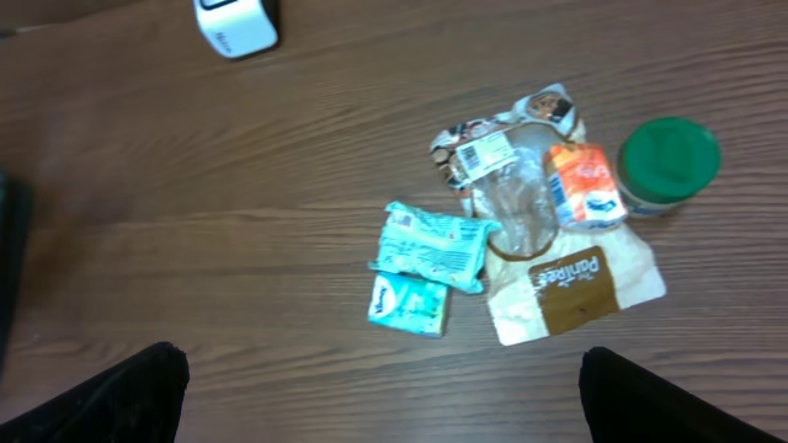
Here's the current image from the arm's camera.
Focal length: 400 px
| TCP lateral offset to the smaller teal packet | Right by 0.018 meters |
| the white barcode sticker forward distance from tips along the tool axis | 0.317 meters |
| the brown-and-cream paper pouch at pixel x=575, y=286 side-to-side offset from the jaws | Right by 0.164 meters |
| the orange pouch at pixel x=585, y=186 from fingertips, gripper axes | Right by 0.165 meters, down by 0.044 meters, forward by 0.251 meters |
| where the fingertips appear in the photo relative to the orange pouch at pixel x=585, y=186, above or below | Below |
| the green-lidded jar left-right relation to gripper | Right |
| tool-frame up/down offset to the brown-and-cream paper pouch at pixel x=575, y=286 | Down by 0.131 meters |
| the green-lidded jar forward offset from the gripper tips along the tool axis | 0.227 meters |
